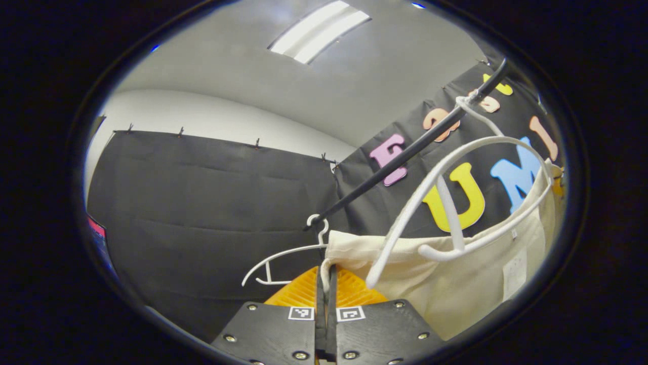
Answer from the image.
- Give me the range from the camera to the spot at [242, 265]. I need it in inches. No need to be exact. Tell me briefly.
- It's about 23 inches away.
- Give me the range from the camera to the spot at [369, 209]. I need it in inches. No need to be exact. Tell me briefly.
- It's about 37 inches away.
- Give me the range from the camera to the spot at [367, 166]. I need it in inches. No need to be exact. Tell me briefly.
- It's about 43 inches away.
